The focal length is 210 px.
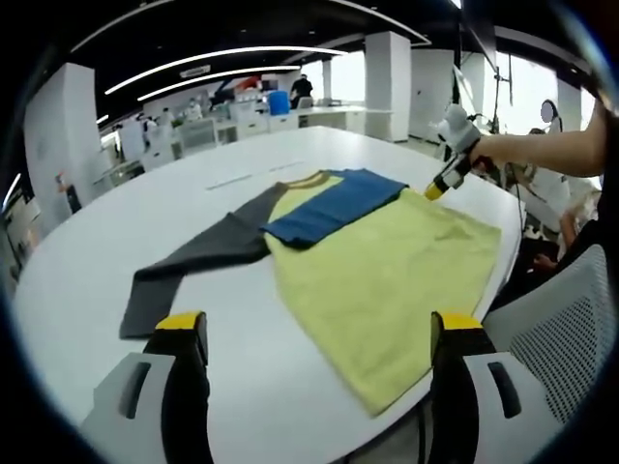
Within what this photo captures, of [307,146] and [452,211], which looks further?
[307,146]

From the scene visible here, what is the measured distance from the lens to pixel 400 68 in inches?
125.61

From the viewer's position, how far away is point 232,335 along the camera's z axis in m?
0.18

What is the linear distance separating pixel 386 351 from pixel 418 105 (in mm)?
5510

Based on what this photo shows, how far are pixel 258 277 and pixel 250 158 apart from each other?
557mm

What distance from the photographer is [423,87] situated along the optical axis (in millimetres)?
3638

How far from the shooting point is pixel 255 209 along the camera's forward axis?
1.210 ft

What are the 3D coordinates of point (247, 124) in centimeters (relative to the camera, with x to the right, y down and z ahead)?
(-83.3, -121.5, 210.1)

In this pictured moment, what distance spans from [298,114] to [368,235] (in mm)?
2578

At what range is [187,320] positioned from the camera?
0.255 feet

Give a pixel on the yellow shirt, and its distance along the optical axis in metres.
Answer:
[387,280], 0.231 metres

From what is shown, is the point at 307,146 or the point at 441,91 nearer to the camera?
the point at 307,146

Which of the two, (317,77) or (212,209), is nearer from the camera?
(212,209)

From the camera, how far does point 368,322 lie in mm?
189

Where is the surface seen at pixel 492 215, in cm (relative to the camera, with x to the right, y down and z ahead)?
(39.3, -2.8, 33.7)

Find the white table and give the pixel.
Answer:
[116,251]

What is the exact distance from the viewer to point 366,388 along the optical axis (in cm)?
13.2

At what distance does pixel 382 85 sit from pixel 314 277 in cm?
474.9

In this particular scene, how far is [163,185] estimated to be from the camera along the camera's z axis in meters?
0.55
